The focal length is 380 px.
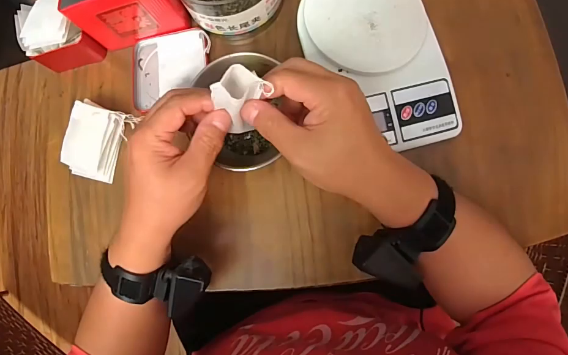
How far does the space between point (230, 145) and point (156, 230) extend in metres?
0.15

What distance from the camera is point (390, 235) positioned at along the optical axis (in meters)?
0.30

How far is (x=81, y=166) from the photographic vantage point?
399 millimetres

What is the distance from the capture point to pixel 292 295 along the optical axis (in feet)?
1.70

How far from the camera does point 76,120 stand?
390 mm

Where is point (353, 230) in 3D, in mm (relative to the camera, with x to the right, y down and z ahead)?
(74, 56, 393)

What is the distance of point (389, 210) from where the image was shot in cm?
29.1

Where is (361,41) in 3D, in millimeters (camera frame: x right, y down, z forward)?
(86, -139, 374)

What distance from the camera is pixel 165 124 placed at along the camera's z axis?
275 mm

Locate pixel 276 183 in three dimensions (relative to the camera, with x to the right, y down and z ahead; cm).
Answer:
(-0.8, 0.7, 40.4)

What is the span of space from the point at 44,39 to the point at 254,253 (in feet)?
1.11

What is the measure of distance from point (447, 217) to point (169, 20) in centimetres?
36.3

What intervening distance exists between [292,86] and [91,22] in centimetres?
25.4

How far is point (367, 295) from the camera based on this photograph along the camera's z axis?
50.1 cm

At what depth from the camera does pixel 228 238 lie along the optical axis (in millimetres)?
403

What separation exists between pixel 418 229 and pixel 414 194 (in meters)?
0.03

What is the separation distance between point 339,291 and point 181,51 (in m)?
0.38

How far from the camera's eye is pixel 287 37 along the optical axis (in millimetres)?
414
